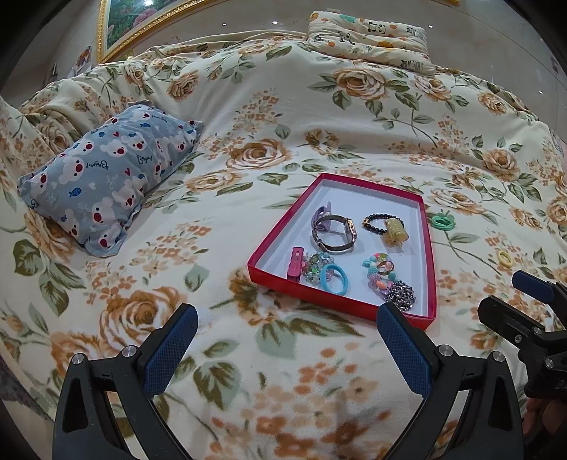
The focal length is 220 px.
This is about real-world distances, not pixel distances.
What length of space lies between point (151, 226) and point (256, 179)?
275 mm

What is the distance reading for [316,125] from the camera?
569mm

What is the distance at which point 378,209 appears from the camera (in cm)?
37.1

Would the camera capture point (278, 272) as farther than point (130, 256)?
No

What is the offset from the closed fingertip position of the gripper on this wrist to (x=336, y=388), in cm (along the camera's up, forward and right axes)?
(-8.3, 1.4, 4.0)

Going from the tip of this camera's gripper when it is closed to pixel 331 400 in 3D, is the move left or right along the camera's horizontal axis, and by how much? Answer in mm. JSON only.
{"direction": "right", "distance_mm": 35}

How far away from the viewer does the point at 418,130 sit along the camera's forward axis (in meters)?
0.525

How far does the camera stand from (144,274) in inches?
11.81

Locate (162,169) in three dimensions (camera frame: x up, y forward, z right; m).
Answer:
(0.214, 0.541, -0.365)

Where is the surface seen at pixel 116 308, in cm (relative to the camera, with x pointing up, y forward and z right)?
(-10.2, 24.7, -26.3)

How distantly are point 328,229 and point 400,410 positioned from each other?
0.261m

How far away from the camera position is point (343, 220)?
30.8 cm

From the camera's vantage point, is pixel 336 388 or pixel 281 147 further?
pixel 281 147

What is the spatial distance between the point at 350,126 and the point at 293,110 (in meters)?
0.175

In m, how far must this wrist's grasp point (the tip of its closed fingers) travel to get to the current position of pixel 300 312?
0.105

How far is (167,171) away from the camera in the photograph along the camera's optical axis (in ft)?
1.877

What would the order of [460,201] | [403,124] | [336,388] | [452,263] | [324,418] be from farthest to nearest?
[403,124]
[460,201]
[452,263]
[336,388]
[324,418]

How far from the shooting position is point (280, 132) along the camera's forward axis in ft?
1.915

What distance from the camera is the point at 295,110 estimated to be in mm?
559

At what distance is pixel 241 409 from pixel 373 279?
195 millimetres

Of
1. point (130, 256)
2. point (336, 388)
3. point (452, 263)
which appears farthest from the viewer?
point (130, 256)

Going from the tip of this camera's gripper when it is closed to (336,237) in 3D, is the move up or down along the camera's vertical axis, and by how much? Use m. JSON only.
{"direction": "up", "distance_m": 0.041}

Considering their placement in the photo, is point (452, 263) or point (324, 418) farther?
point (452, 263)

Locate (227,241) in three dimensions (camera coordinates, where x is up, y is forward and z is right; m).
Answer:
(0.001, 0.342, -0.095)

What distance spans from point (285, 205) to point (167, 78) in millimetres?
766

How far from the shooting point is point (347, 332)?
193mm

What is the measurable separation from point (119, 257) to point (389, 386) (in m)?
0.464
